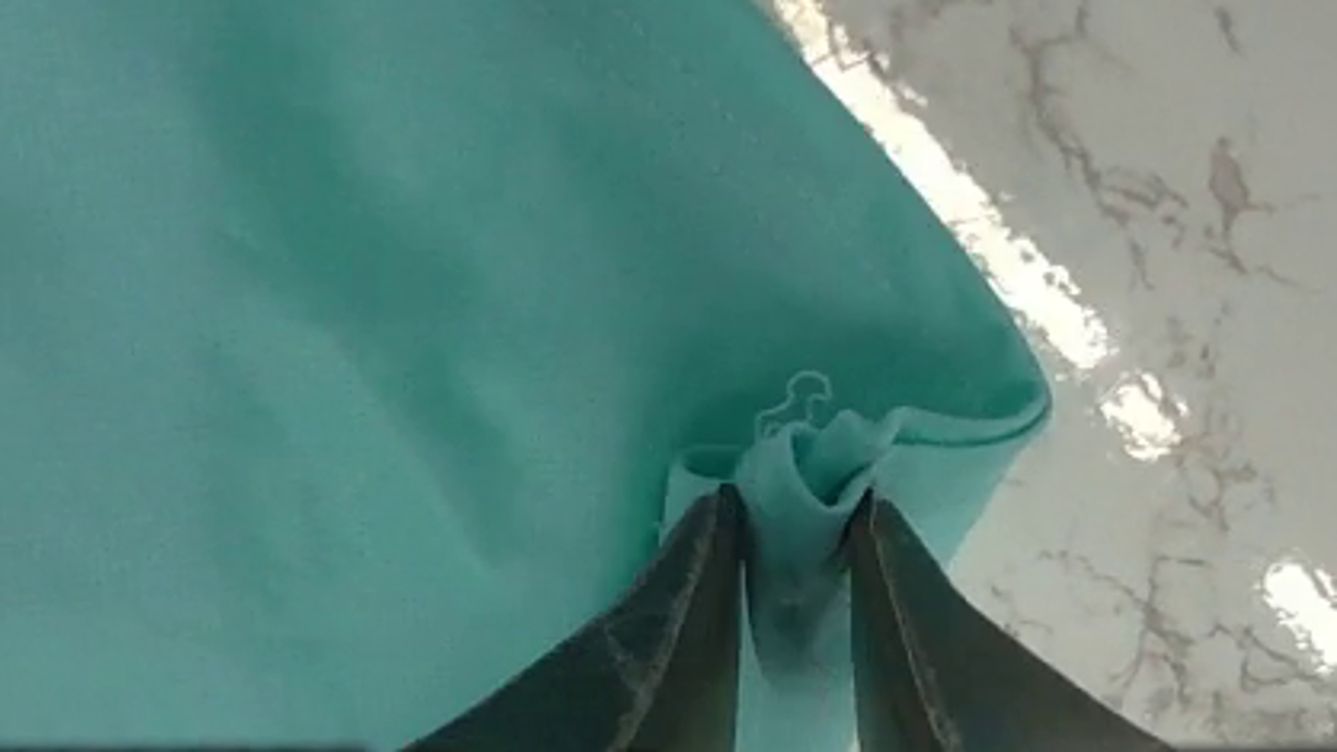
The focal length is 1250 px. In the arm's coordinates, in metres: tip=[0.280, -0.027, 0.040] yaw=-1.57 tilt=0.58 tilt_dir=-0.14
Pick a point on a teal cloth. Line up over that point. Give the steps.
Teal cloth: pixel (324, 212)
Where the gripper would land: (787, 516)
Error right in the image ≈ -0.058 m
Error up in the image ≈ 0.034 m
Image right, in the arm's axes = (cos(yaw), sin(yaw)) = (cos(-1.57), sin(-1.57)) = (0.001, -1.000)
Image up, in the arm's axes = (-sin(yaw), cos(yaw)) = (1.000, 0.001)
Move = error right · image right + error up · image up = -0.058 · (0.001, -1.000) + 0.034 · (1.000, 0.001) = (0.034, 0.058) m
Target = tip + move = (0.280, -0.027) + (0.034, 0.058) = (0.314, 0.031) m
Distance to move = √(0.034² + 0.058²) = 0.067 m
Already lined up (within 0.02 m)? 0.067 ≥ 0.02, so no
